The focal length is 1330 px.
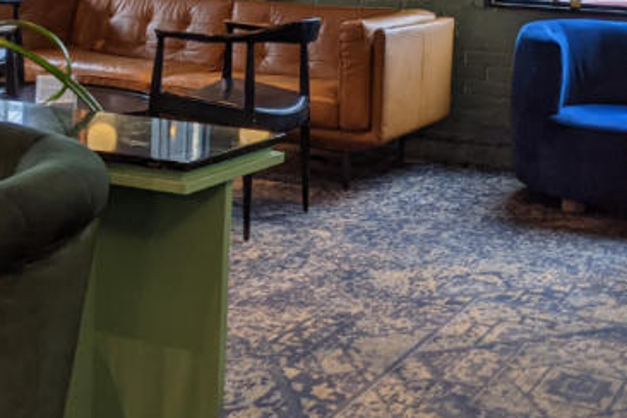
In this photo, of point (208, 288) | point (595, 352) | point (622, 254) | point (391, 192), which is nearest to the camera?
point (208, 288)

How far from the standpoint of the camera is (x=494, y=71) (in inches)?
283

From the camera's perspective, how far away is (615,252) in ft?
17.6

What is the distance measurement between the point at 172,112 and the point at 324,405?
7.42 feet

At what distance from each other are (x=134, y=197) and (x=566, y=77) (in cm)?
391

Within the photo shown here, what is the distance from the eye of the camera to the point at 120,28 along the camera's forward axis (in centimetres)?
745

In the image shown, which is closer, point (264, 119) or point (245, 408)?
point (245, 408)

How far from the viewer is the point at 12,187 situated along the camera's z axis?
6.61 ft

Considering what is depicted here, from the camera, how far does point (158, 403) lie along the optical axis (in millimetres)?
2732

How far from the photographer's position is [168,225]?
8.81 ft

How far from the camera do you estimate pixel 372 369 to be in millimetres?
3814

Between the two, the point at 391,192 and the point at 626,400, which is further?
the point at 391,192

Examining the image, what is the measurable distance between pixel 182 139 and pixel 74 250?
1.98 ft

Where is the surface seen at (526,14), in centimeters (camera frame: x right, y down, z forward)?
(113, -103, 708)

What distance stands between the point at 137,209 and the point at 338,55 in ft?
13.5

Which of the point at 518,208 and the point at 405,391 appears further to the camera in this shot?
the point at 518,208

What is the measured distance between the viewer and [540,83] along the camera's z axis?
6.05m

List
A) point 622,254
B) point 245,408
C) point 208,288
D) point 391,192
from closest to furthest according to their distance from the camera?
point 208,288
point 245,408
point 622,254
point 391,192

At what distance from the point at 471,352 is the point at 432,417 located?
60 cm

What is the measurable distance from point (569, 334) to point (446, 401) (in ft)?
2.69

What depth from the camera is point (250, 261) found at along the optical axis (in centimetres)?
495

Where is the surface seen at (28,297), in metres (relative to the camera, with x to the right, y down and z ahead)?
(-0.45, 0.14, 2.06)

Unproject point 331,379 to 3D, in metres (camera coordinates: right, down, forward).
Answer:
(0.05, 0.47, 3.70)
